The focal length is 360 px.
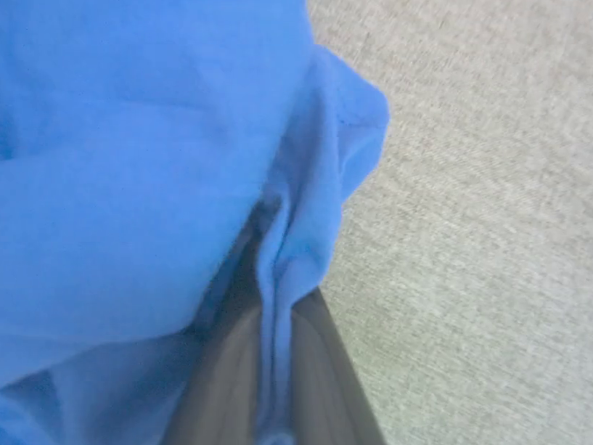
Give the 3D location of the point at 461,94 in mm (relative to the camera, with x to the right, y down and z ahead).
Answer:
(58, -45, 130)

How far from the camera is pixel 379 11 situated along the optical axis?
0.13m

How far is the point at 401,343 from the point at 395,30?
0.11m

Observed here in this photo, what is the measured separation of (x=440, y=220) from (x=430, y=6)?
0.08 m

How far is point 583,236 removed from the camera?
0.14 meters

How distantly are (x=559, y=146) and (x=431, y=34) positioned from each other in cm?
6.1

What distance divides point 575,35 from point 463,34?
4.6 centimetres

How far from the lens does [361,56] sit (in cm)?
12.4

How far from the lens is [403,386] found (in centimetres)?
12.7

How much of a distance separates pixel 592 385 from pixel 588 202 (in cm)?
6.6

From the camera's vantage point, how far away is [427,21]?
129mm

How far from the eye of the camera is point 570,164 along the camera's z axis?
0.14 metres

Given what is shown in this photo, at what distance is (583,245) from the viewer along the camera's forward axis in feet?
0.45

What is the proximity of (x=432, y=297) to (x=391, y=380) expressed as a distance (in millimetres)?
31

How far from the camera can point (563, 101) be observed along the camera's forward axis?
0.14m

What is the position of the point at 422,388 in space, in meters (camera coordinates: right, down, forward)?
(0.043, 0.056, 0.128)

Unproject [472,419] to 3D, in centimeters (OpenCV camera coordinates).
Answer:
(6.1, 6.8, 13.1)

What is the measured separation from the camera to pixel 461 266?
0.423 ft
